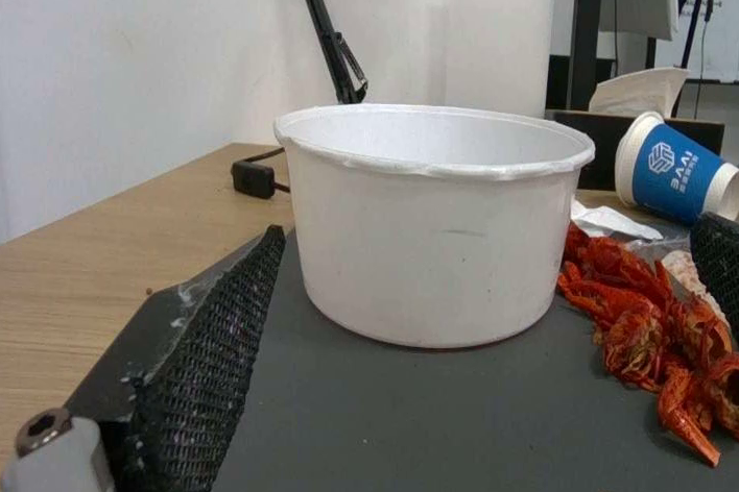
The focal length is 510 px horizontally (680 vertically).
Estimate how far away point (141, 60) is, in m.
0.81
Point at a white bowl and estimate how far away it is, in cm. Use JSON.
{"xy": [431, 220], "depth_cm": 26.9}
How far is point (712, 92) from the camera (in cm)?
275.2
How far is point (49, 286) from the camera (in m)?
0.36
